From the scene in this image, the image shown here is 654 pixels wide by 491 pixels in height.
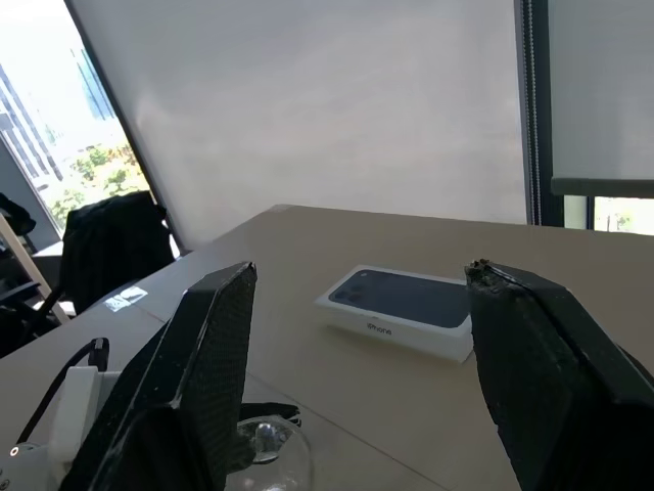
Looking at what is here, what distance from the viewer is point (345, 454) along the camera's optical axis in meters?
0.305

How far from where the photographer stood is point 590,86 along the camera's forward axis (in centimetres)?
57.7

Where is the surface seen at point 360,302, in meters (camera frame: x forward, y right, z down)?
(0.435, 0.038, 0.064)

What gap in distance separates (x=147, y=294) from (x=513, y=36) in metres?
0.731

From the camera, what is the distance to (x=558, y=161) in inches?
25.69

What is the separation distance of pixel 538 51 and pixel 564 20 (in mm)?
47

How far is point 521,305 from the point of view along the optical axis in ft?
0.241

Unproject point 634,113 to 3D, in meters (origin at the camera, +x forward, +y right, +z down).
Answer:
(0.563, 0.433, -0.181)

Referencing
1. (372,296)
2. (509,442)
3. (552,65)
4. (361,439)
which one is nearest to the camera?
(509,442)

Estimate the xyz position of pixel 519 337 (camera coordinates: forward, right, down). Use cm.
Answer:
(7.3, 3.5, 1.7)

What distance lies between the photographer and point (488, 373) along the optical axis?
88mm

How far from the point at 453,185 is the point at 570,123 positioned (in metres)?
0.225

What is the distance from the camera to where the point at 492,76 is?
66.4 centimetres

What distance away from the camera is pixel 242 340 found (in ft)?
0.289

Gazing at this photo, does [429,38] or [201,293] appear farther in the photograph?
[429,38]

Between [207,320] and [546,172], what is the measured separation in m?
0.730

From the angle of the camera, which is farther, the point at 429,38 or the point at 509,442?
the point at 429,38

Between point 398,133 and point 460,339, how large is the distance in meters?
0.555

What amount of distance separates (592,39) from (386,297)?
0.465 m

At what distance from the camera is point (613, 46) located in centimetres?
54.0

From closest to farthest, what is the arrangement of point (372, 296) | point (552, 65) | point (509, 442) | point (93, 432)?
point (93, 432) < point (509, 442) < point (372, 296) < point (552, 65)

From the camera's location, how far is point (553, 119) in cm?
62.5

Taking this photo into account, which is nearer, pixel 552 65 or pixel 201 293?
pixel 201 293
